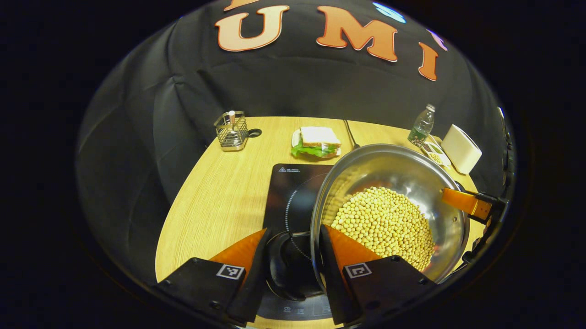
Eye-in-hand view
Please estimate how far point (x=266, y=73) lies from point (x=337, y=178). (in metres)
0.493 meters.
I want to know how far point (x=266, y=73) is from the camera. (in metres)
0.423 meters.
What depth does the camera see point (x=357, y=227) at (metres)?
0.171 meters.
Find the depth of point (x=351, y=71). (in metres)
0.382 meters.
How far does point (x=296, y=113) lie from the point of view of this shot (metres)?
0.552 meters.
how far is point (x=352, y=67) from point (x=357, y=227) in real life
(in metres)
0.538 meters.
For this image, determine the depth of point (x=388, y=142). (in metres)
0.459 meters.
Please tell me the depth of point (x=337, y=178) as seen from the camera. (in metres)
0.166 meters.
